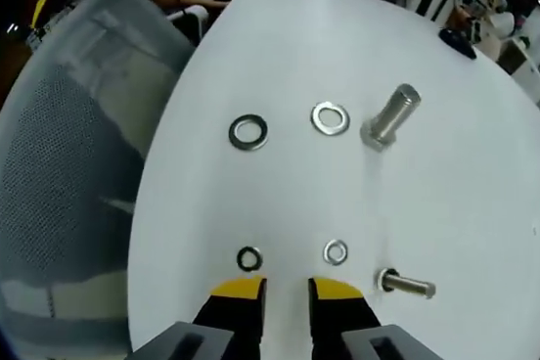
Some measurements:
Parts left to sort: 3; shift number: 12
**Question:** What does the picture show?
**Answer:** A gripper with yellow-tipped fingers is over a white table holding metal washers and bolts.

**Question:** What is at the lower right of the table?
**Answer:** It is a metal bolt lying on its side.

**Question:** How wide does the hand have to open to take the small washers seen at <249, 260>? Measure in inches.
**Answer:** 0.7 inches

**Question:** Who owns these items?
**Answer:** I can't tell who owns them from the photo.

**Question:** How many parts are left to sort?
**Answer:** 3 parts

